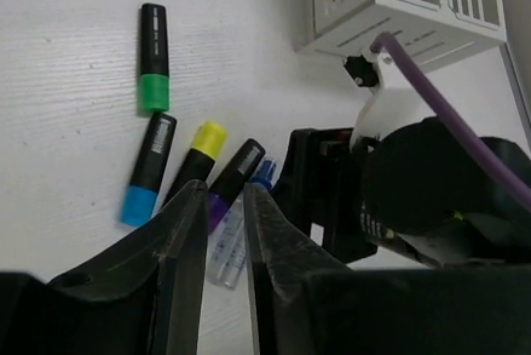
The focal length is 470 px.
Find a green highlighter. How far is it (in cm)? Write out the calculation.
Location: (155, 53)
Opposite edges: (153, 4), (153, 112)
Apparent size = 112 - 4 = 108 px
Actual size ≈ 10.4 cm
Distance from the camera = focal length * actual size / apparent size = 470 * 10.4 / 108 = 45.3 cm
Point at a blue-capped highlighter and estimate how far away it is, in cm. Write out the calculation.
Location: (144, 187)
Opposite edges: (134, 165), (163, 174)
Apparent size = sqrt((163 - 134)^2 + (174 - 165)^2) = 30 px
Actual size ≈ 2.6 cm
Distance from the camera = focal length * actual size / apparent size = 470 * 2.6 / 30 = 40.7 cm
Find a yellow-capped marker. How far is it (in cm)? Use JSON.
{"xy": [203, 153], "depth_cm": 44.5}
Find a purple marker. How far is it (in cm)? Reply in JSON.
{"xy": [228, 187], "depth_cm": 45.0}
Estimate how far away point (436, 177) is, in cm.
21.5
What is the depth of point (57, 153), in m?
0.40
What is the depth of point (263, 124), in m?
0.50
